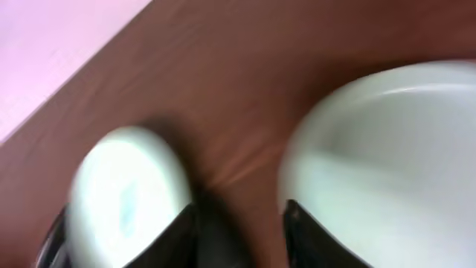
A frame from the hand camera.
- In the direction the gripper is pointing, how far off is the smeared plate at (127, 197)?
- Around 167 millimetres to go.
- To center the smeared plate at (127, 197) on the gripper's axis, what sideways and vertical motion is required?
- Shift 137 millimetres left and 127 millimetres down.
